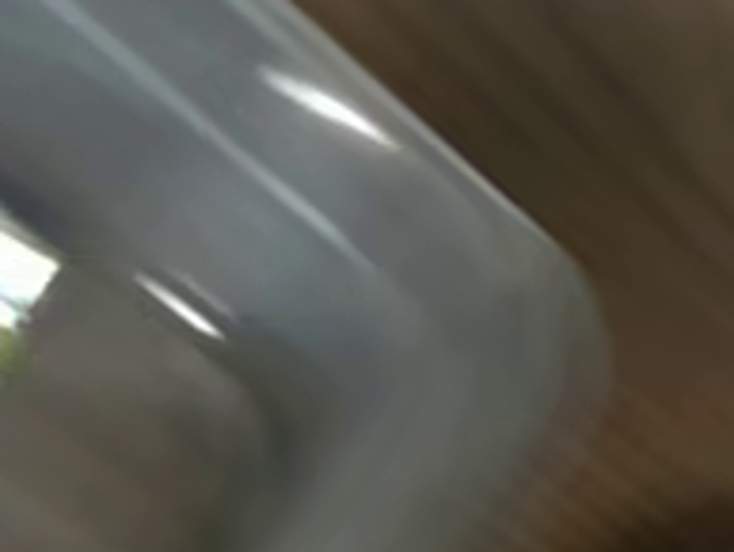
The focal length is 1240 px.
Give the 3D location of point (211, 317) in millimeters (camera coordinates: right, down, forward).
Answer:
(-29, 8, 257)

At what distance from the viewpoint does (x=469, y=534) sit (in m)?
0.258

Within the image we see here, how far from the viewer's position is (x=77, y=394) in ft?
0.809

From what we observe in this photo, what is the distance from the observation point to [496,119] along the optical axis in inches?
11.30

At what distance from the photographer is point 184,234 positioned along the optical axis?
261 millimetres

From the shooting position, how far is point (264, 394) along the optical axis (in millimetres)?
256

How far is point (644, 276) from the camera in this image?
0.941 ft

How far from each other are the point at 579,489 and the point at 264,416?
0.226 feet

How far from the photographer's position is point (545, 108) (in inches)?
11.50

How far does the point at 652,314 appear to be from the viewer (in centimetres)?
28.5

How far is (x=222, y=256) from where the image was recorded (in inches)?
10.30

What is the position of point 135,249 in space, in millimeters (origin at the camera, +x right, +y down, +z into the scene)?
(-42, -5, 257)

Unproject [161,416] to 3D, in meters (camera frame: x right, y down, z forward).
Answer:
(-0.037, 0.027, 0.249)

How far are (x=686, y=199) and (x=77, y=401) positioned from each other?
0.144 m
